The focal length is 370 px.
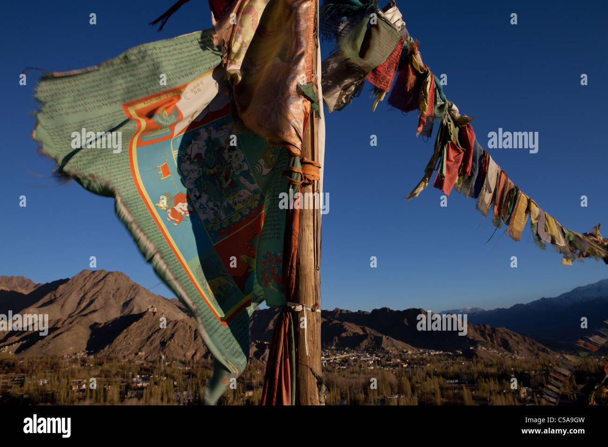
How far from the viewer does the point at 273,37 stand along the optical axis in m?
2.60

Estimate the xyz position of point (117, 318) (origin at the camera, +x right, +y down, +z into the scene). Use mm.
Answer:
(-11787, 5975, 23266)

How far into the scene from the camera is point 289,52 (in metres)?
2.46

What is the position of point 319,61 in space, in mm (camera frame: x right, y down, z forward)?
(108, -1119, 2547)

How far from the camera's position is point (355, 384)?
1020cm

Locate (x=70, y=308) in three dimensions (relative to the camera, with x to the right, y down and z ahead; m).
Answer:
(-18.74, 6.81, 29.58)

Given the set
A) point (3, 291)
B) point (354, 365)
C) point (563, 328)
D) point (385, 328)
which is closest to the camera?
point (354, 365)

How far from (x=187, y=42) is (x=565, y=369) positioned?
16.1 feet

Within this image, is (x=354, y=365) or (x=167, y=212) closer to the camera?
(x=167, y=212)

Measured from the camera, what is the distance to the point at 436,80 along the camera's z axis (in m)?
3.77

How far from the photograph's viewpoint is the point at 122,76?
2281mm

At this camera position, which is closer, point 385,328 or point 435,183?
point 435,183

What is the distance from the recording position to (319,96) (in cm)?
247

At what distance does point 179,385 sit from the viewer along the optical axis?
10.2 m

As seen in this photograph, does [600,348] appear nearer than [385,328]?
Yes

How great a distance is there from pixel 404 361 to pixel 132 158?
1656 centimetres

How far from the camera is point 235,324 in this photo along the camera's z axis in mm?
2398

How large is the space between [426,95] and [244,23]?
2.02m

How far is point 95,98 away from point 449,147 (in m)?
3.41

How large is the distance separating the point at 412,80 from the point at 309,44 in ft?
5.24

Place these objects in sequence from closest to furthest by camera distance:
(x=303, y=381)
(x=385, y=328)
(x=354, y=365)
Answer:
1. (x=303, y=381)
2. (x=354, y=365)
3. (x=385, y=328)

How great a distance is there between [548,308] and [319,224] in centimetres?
7775

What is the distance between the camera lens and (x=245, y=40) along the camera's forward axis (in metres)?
2.47
